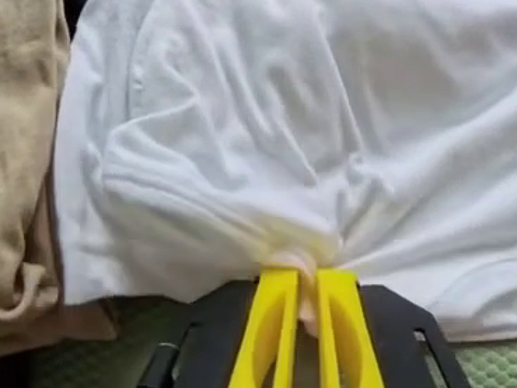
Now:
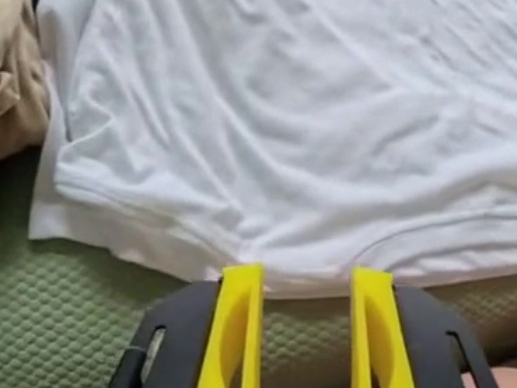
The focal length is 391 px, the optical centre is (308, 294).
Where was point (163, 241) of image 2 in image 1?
out of view
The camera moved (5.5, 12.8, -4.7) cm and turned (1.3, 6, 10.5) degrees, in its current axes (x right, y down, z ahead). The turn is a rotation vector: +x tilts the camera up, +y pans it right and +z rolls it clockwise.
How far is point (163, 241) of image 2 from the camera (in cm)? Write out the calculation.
In image 1: out of view, so can't triangulate
Depth ≈ 21.5 cm
